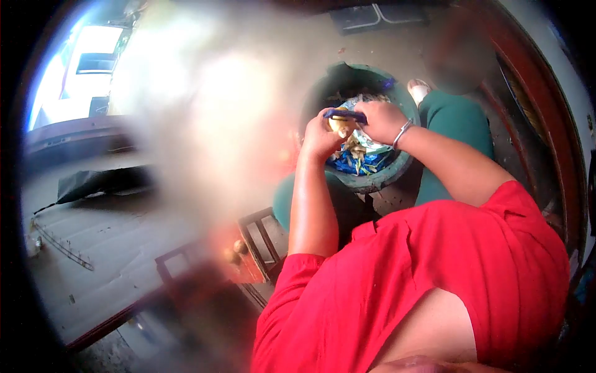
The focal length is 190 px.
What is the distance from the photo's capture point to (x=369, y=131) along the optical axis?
13.01 inches

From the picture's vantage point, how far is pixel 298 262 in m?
0.290

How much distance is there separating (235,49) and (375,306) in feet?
4.100

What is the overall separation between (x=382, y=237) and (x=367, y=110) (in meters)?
0.228

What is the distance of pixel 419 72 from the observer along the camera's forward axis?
64.0 cm

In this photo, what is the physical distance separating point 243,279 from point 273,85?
3.027 ft

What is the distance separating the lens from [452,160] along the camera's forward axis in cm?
23.6

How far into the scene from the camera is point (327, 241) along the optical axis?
0.323 m

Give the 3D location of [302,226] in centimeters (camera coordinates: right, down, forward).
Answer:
(-1.9, 5.8, 32.6)

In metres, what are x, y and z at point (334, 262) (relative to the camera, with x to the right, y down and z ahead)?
(0.026, 0.086, 0.227)

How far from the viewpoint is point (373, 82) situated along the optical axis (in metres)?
0.473

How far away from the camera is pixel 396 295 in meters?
0.156

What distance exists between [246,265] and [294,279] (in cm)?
57.0

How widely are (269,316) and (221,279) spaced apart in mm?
722

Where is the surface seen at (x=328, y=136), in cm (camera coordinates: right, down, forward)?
(2.7, -9.9, 33.0)

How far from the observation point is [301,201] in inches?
13.16

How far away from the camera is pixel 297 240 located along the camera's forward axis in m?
0.319
